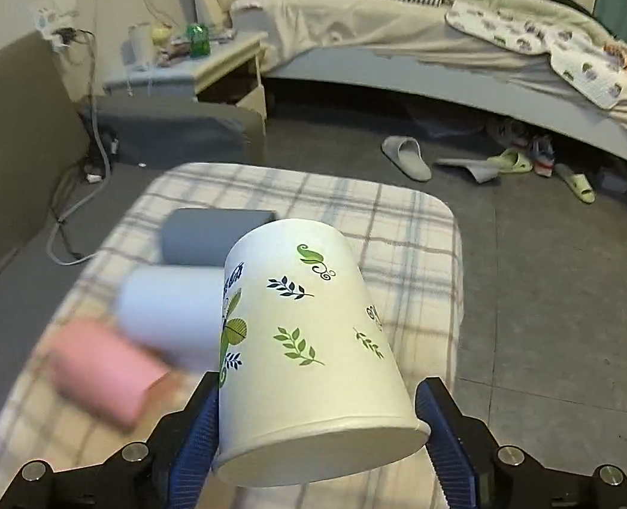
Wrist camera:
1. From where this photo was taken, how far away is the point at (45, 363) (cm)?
28.4 cm
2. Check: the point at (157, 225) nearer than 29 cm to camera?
no
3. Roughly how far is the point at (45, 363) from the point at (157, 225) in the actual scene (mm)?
205 mm
